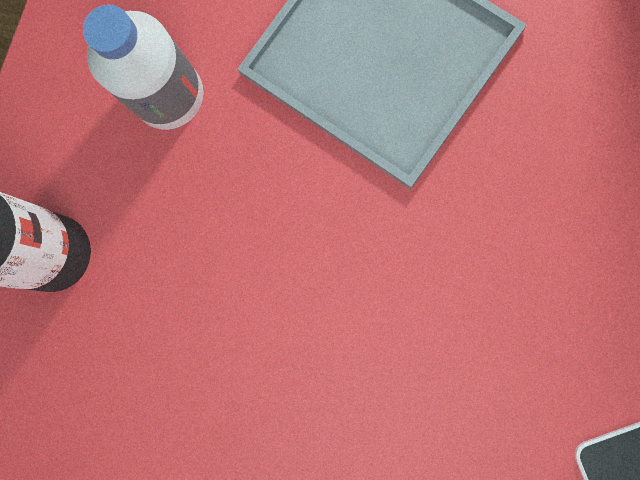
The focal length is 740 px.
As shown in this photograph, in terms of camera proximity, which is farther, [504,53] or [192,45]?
[192,45]

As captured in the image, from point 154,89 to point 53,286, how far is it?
0.165 metres

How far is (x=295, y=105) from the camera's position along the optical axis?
552 mm

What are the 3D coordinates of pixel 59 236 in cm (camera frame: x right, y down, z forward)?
(-18.0, -0.2, 51.3)

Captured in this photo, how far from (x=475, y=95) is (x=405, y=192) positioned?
8.7cm

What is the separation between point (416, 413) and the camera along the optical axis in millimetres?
528

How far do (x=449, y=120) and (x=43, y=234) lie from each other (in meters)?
0.294

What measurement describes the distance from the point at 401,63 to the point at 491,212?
5.15 inches

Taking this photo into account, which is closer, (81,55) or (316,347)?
(316,347)

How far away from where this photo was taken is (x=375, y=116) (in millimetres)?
555

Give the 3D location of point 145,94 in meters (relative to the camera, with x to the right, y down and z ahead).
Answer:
(-0.116, -0.097, 0.493)

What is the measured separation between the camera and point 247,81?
1.873ft

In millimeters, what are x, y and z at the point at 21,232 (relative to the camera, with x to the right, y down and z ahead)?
(-185, -5, 458)

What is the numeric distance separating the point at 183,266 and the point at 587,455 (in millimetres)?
317

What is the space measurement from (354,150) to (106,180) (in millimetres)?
193

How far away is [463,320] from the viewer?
53.3 centimetres

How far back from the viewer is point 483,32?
0.556 meters

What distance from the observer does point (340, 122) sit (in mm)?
557

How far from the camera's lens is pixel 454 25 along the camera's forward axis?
1.832 feet

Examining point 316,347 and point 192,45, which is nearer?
point 316,347

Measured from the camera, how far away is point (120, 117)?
1.893ft
